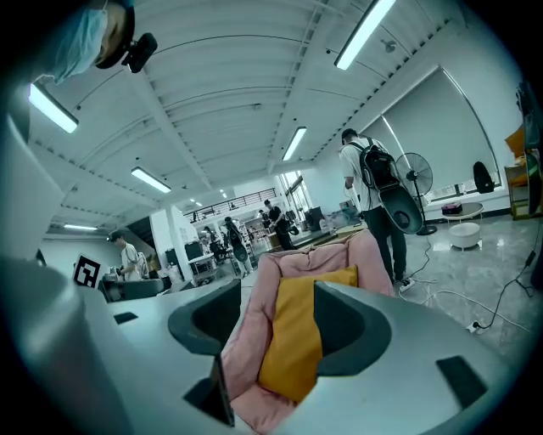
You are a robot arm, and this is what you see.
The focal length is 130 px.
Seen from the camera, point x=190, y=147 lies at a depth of 6.7 ft.
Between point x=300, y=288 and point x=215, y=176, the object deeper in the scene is point x=215, y=176.
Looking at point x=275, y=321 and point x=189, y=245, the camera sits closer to point x=275, y=321.
